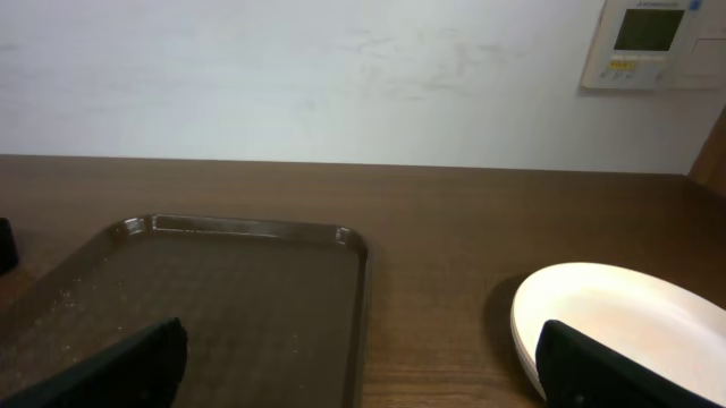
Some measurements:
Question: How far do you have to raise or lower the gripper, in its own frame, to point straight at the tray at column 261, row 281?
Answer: 15.1 cm down

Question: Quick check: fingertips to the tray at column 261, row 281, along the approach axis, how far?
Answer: ~22.6 cm

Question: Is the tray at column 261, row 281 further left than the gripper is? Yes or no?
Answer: yes

